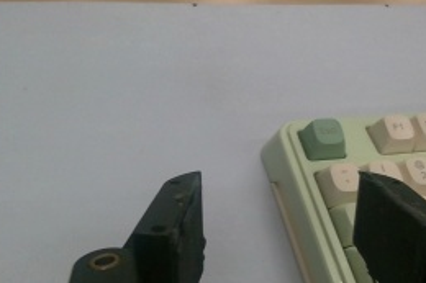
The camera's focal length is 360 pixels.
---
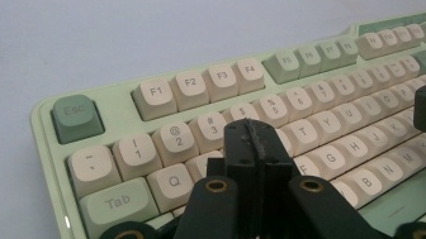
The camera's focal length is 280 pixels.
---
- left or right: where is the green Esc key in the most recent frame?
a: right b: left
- b: left
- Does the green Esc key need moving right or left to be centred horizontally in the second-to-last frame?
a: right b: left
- b: left
